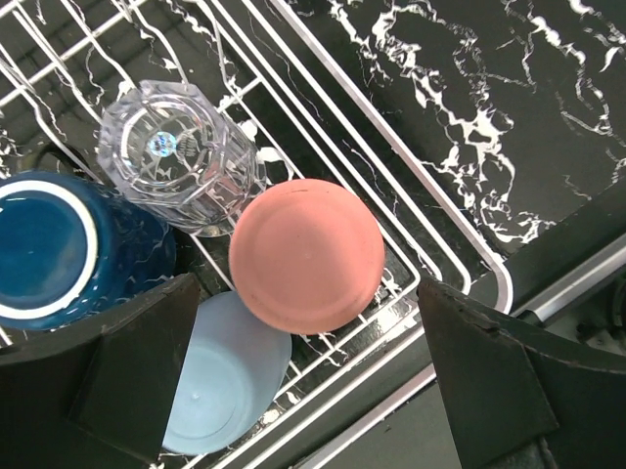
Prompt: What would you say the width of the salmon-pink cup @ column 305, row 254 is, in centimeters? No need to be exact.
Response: About 6 cm, judging by the image.

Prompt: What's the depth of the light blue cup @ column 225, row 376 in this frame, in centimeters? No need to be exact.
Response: That's 17 cm.

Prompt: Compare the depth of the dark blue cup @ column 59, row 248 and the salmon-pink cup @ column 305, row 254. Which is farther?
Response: Probably the dark blue cup.

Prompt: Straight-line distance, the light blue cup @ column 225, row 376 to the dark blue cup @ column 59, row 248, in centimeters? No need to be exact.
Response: It's about 11 cm.

